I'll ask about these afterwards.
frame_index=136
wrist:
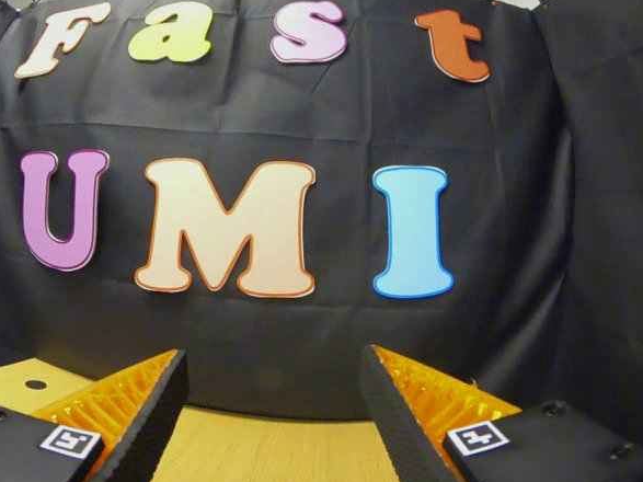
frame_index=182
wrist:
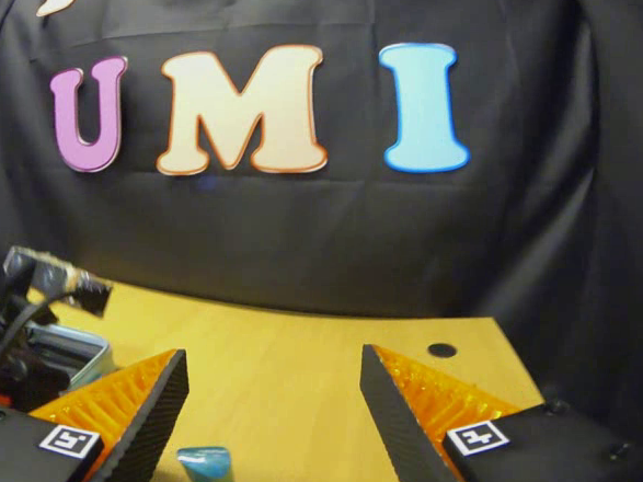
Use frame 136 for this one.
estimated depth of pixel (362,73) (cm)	74
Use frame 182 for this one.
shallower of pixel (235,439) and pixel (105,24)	pixel (235,439)
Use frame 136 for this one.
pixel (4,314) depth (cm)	63
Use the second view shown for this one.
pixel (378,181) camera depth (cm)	68
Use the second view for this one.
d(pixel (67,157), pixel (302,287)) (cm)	70
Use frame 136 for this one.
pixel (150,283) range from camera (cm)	65
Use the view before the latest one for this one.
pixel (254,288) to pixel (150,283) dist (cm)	21
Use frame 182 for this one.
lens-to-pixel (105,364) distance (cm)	43
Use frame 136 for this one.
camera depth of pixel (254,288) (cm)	67
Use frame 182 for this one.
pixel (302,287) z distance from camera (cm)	76
